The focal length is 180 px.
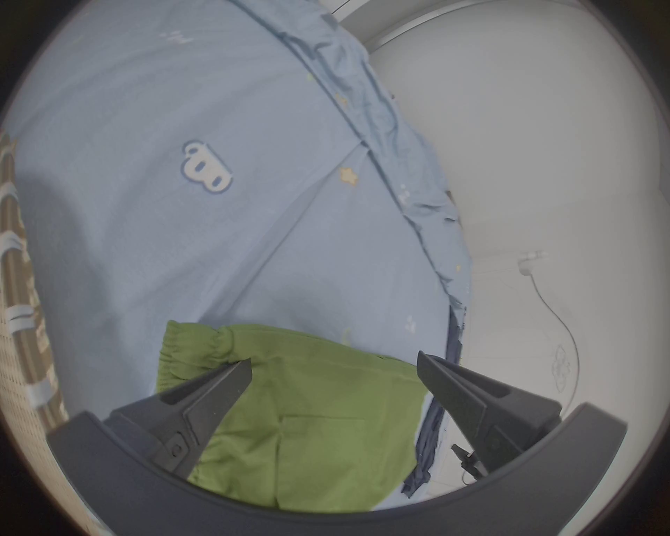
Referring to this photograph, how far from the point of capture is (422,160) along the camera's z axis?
412 millimetres

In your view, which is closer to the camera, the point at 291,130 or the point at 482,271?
the point at 291,130

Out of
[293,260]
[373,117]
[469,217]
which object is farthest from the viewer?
[469,217]

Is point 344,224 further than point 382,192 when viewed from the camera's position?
No

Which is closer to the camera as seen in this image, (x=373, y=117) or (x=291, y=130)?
(x=291, y=130)

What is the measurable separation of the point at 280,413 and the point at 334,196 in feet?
0.807

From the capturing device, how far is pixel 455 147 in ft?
3.144

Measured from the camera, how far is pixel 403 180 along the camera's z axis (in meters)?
0.357

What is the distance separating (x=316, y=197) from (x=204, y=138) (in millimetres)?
131

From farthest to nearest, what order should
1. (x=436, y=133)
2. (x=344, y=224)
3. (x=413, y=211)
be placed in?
(x=436, y=133)
(x=413, y=211)
(x=344, y=224)

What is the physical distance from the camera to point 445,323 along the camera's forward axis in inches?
21.80

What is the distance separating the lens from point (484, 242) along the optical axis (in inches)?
45.07

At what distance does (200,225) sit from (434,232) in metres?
0.501

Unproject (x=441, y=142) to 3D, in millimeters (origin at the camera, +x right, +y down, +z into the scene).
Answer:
(738, -871, 977)

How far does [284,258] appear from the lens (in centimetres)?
16.3

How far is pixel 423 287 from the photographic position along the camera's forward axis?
1.393 ft

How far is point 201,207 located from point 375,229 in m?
0.240

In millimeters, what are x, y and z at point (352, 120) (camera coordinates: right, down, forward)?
(34, -277, 280)

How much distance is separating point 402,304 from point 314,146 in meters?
0.299

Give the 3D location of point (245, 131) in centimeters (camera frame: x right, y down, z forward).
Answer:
(-8.8, -13.6, 14.1)

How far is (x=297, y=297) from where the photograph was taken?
0.554 ft

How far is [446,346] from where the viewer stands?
0.548m

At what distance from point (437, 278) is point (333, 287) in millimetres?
471
